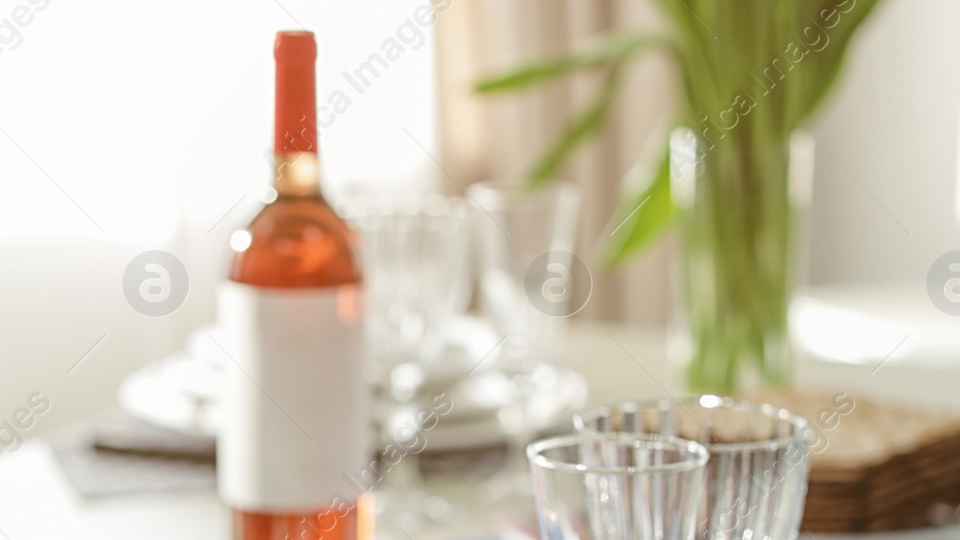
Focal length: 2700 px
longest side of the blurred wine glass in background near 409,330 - 0.2 metres
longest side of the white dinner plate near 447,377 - 0.3 metres
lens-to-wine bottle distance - 1.3 metres
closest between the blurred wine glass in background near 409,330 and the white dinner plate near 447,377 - The blurred wine glass in background
